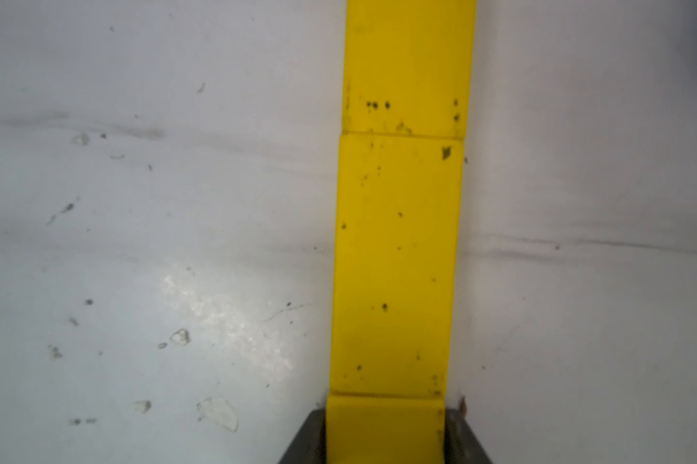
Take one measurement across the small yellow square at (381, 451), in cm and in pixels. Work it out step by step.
Actual span ≈ 3.0 cm
Endpoints: (327, 451), (443, 453)
Apparent span = √((443 - 327)² + (453 - 451)²) = 116 px
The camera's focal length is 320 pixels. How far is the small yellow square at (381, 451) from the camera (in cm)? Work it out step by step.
Depth = focal length × actual span / apparent span = 320 × 3.0 / 116 = 8.3 cm
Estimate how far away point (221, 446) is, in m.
0.097
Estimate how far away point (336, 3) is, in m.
0.086
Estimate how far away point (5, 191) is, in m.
0.089
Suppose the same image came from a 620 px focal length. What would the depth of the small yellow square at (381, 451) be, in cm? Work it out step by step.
Depth = focal length × actual span / apparent span = 620 × 3.0 / 116 = 16.0 cm
